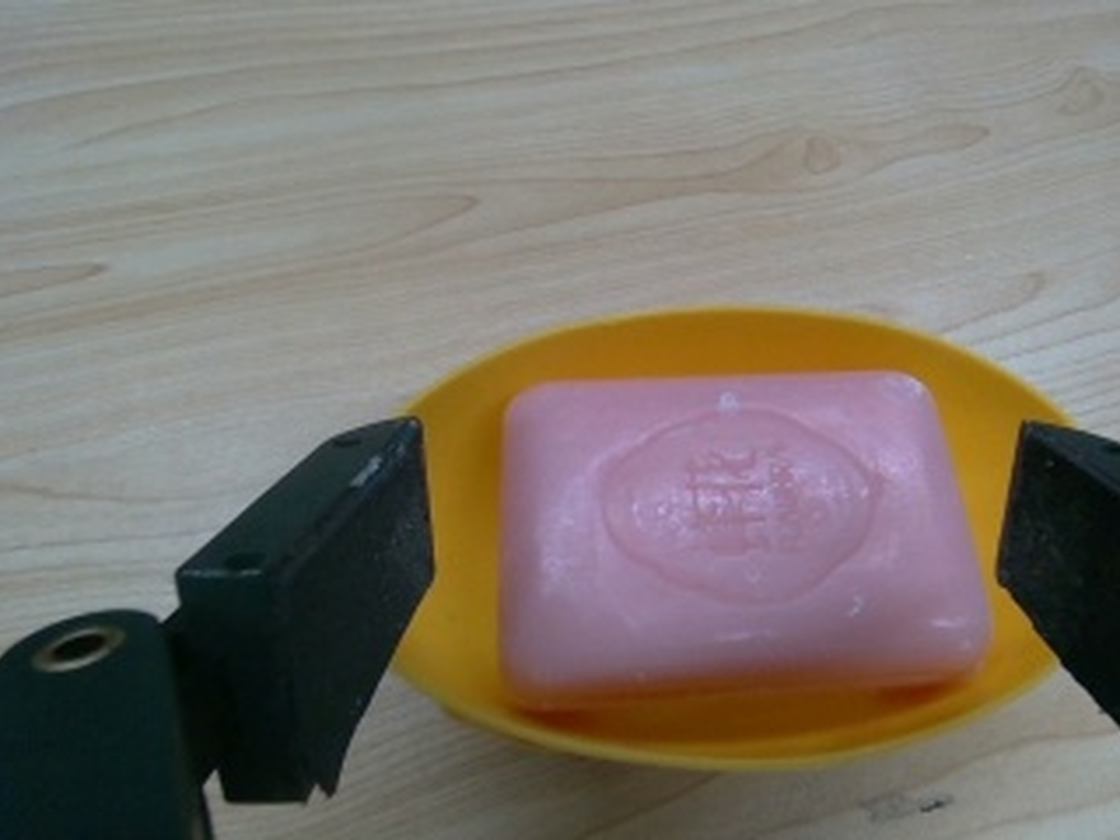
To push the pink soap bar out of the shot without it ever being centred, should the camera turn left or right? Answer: Left
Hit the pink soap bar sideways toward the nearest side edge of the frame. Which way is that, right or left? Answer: Right
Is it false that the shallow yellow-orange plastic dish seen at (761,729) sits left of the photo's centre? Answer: Yes
